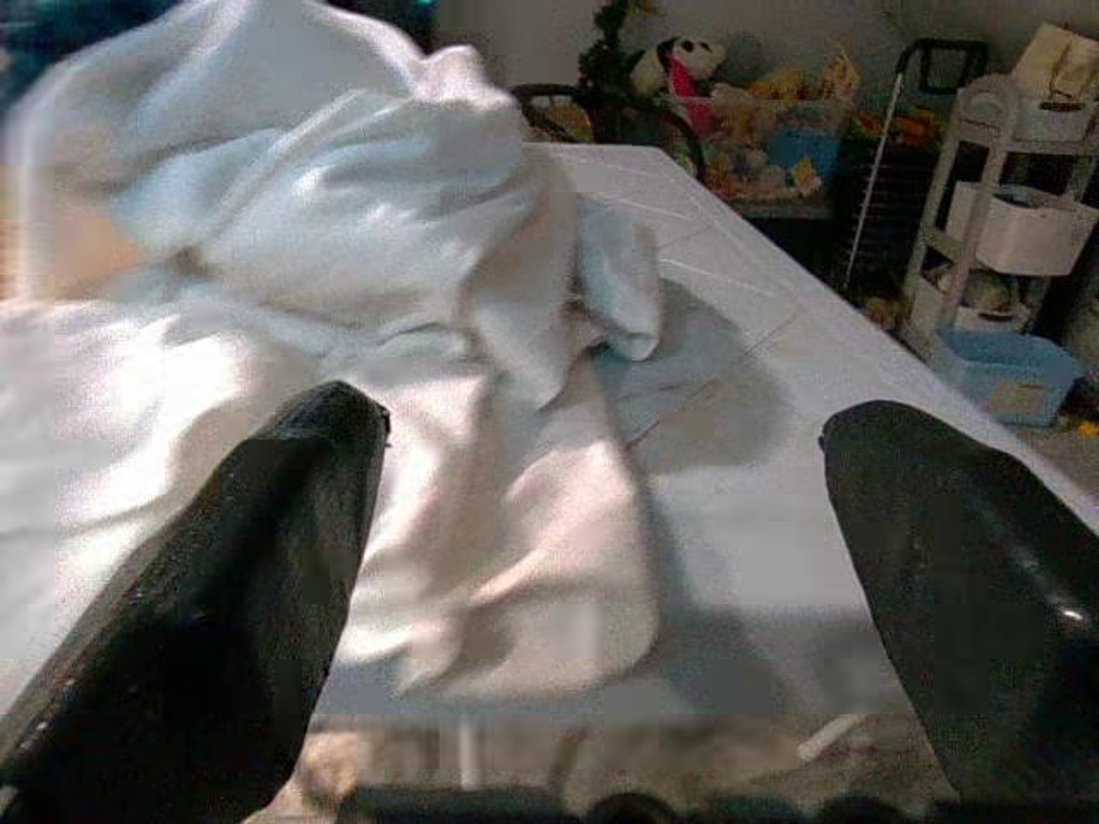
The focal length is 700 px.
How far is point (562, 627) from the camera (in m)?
0.175
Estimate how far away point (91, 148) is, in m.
0.209
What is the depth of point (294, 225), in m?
0.215
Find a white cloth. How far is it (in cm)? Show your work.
Location: (318, 187)
Endpoints: (130, 33), (654, 628)
Span in pixels = √((654 - 130)² + (628 - 33)²) = 793 px
Physical span ≈ 22.7 cm
Depth = focal length × physical span / span in pixels = 700 × 22.7 / 793 = 20.0 cm
